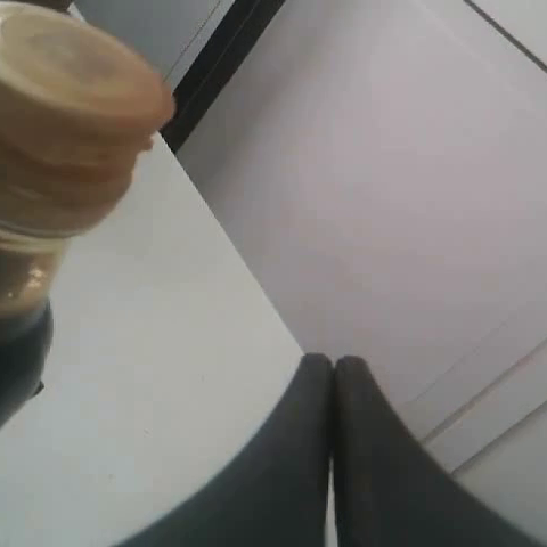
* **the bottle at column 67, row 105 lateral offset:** 4.6 centimeters left
